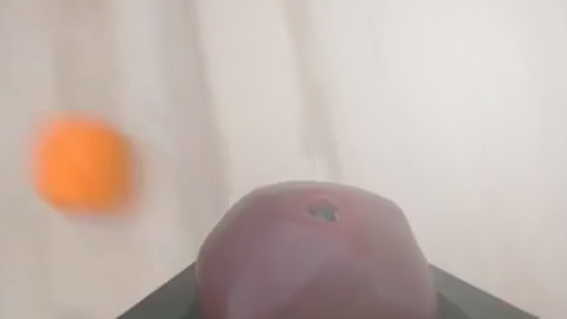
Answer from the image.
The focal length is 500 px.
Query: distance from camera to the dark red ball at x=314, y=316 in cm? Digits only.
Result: 7.3
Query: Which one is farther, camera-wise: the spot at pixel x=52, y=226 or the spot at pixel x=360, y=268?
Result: spot at pixel x=52, y=226
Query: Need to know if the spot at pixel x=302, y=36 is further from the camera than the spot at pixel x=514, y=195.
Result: yes
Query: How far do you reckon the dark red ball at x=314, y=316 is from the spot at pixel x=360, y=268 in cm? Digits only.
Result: 1.0
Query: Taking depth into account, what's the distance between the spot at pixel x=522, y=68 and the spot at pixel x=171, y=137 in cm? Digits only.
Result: 14.2
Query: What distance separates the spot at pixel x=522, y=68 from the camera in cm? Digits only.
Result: 18.7
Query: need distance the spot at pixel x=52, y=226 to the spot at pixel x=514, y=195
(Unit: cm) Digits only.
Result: 19.9
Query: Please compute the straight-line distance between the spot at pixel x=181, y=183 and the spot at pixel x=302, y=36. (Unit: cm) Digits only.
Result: 8.1
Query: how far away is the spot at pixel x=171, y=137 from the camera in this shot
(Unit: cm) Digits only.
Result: 22.2
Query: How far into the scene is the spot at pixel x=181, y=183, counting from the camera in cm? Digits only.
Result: 21.6
